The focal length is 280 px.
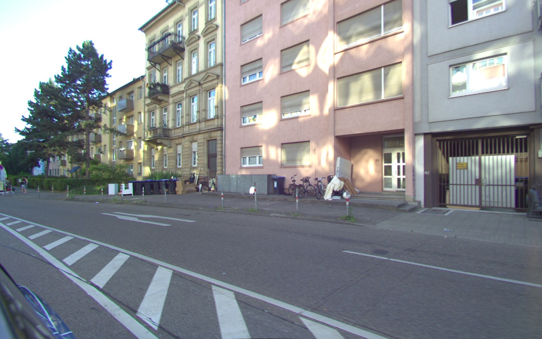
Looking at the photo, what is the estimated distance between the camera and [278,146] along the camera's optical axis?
693 inches

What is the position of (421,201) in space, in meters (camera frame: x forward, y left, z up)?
(12.08, -6.64, -1.39)

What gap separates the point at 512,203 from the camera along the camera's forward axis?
1065 cm

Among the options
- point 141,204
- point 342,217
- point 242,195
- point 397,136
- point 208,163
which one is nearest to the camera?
point 342,217

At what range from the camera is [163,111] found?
28247 millimetres

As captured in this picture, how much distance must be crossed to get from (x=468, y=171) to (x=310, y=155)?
7348mm

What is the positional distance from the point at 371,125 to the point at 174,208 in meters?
10.3

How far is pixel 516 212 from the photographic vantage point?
1073cm

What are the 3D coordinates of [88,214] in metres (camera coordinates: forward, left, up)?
(11.81, 7.49, -1.87)

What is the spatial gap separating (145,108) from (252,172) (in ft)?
58.5

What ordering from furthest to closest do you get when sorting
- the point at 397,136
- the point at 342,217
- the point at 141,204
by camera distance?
the point at 141,204
the point at 397,136
the point at 342,217

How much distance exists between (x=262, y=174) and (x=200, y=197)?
4625 millimetres

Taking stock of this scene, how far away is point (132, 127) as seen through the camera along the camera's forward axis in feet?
105

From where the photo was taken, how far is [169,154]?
2678 cm

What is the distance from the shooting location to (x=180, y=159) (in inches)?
1029

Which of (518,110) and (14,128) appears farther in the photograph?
(14,128)

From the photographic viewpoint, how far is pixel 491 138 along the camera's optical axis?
12174 millimetres

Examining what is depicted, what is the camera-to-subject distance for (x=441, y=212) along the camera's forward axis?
10718 millimetres

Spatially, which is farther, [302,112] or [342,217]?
[302,112]

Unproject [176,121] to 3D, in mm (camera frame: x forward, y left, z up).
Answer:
(26319, 8467, 4249)

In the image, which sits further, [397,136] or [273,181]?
[273,181]

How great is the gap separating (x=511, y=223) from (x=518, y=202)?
2.83 metres

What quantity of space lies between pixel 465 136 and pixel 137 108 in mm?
30601
